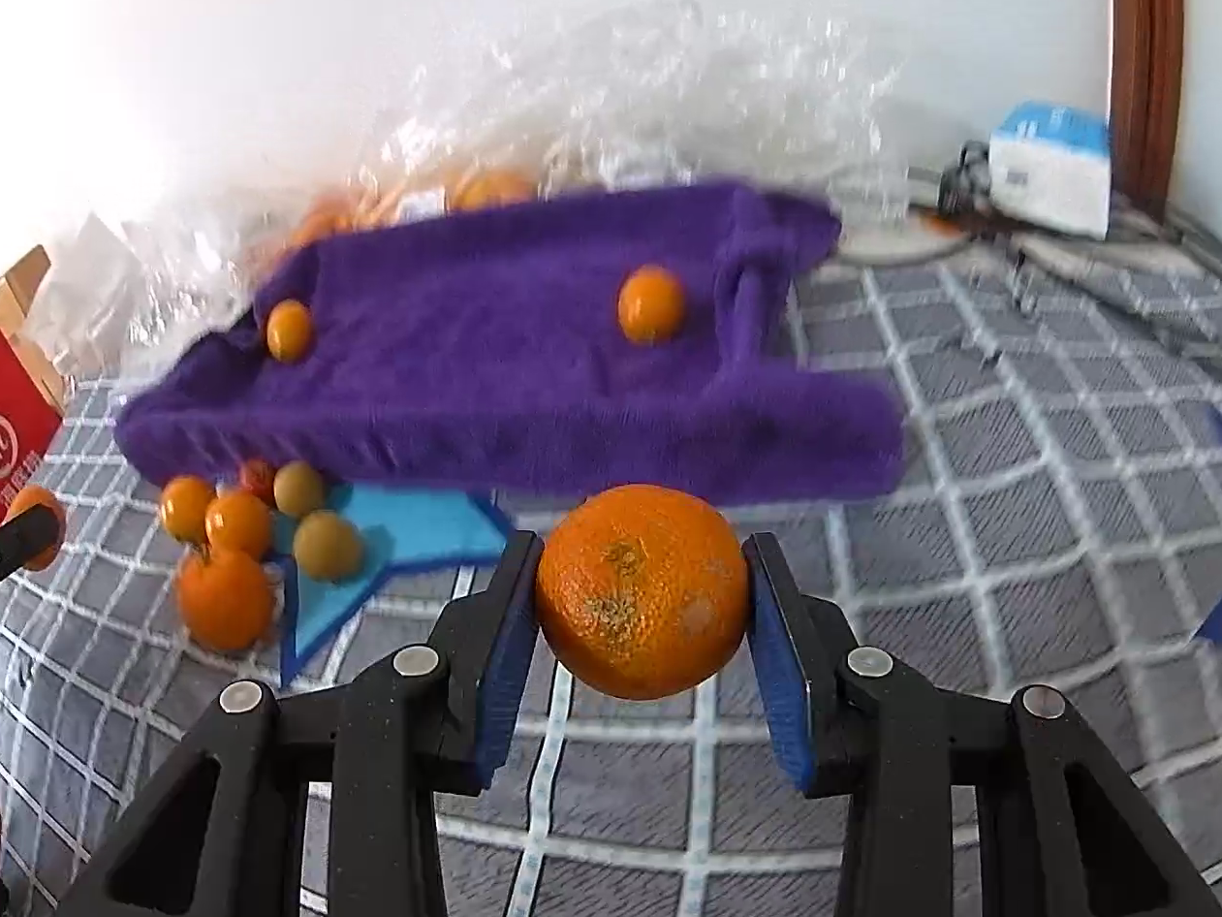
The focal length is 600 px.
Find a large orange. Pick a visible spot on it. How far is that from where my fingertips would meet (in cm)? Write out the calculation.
Where the fingertips would meet: pixel (648, 560), depth ≈ 12.9 cm
Large orange: pixel (643, 578), depth ≈ 9.3 cm
Ahead = object depth - fingertip depth = 9.3 - 12.9 = -3.6 cm
Right of the fingertips ≈ -0.1 cm
Down from the fingertips ≈ -0.7 cm
Total distance = √(ahead² + right² + down²) = √((-3.6)² + (-0.1)² + (-0.7)²) = 3.7 cm
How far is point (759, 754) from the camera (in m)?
0.137
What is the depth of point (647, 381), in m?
0.257
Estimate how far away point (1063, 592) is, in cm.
14.3
